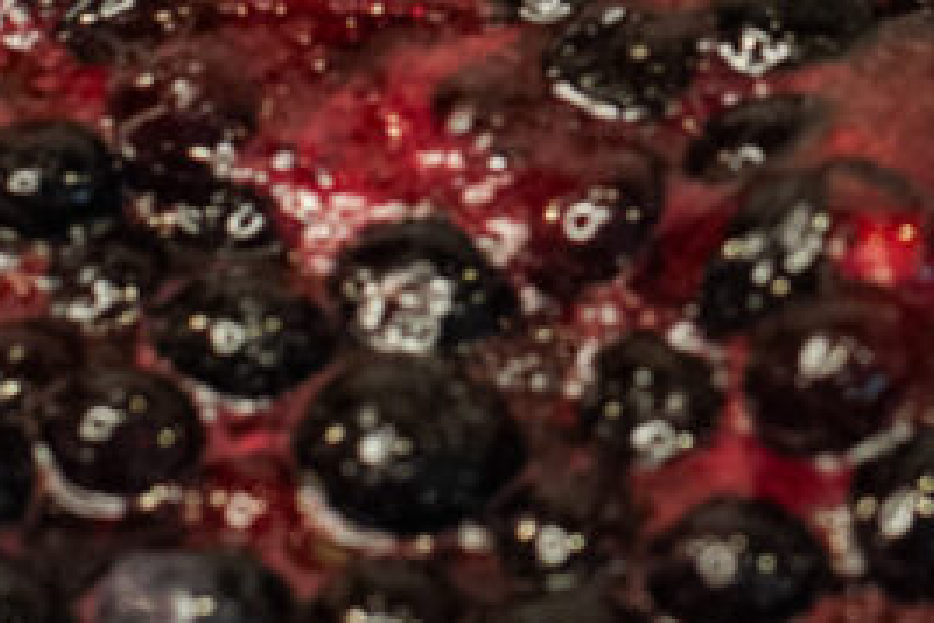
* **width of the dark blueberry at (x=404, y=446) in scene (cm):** 1.3
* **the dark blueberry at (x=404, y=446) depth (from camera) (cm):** 35.3
